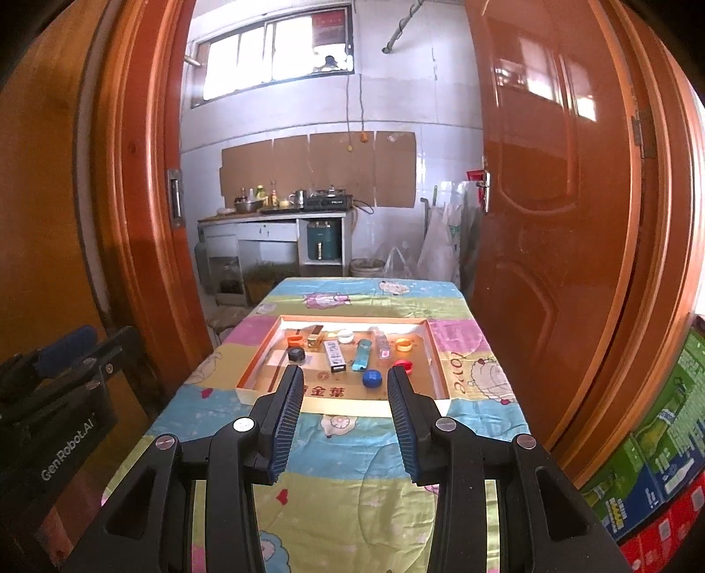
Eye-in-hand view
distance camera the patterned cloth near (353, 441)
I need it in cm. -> 30.7 centimetres, roughly.
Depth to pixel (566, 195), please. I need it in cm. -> Maybe 47.0 centimetres.
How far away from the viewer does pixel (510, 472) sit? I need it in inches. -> Somewhere near 2.4 inches.
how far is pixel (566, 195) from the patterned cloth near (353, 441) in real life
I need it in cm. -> Looks like 70.8 centimetres.
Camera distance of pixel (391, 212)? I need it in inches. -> Somewhere near 85.4 inches.
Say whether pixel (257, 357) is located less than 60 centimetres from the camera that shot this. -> yep
